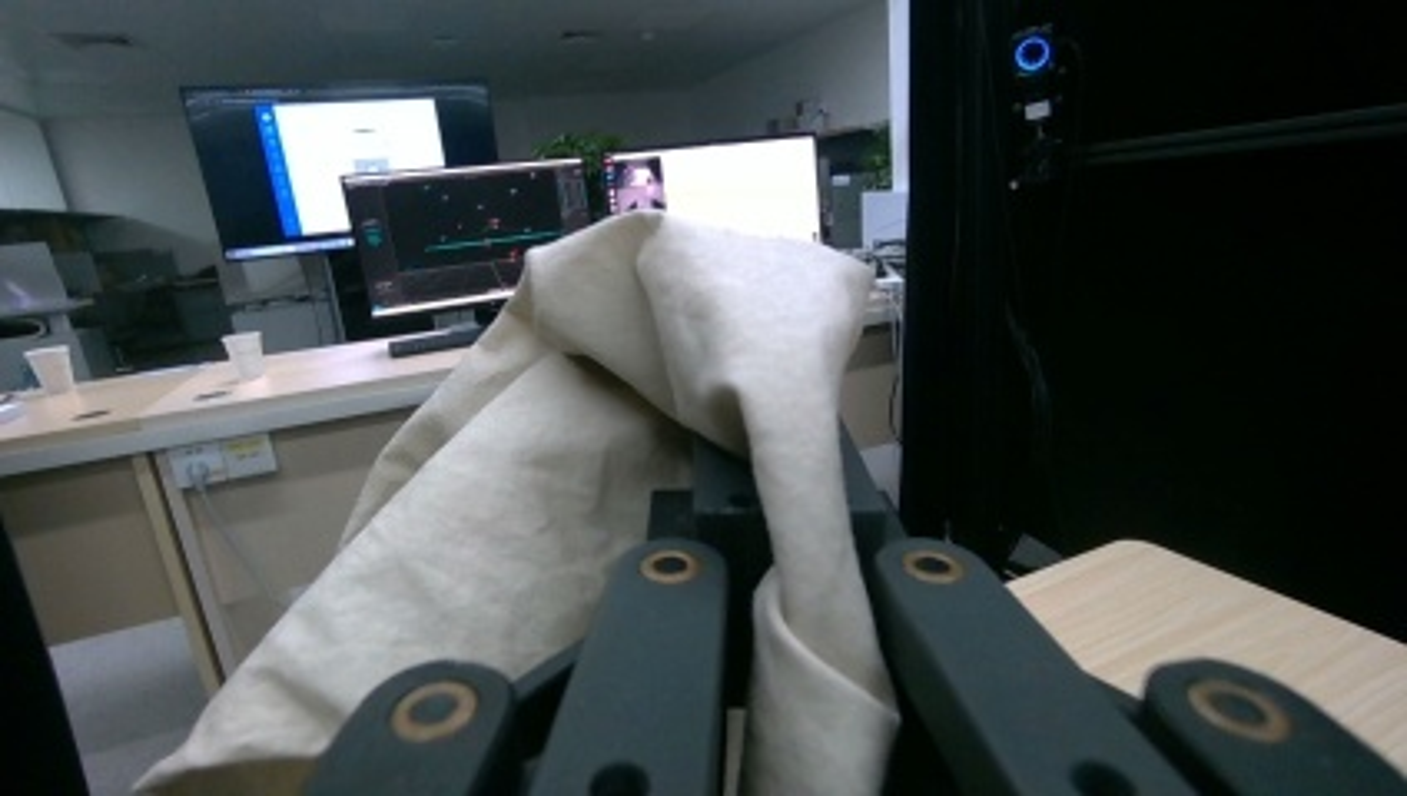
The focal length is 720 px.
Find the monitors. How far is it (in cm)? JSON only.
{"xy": [466, 233], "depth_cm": 191.3}
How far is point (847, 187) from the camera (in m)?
5.455
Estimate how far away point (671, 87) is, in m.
6.679
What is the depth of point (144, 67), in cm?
483.6
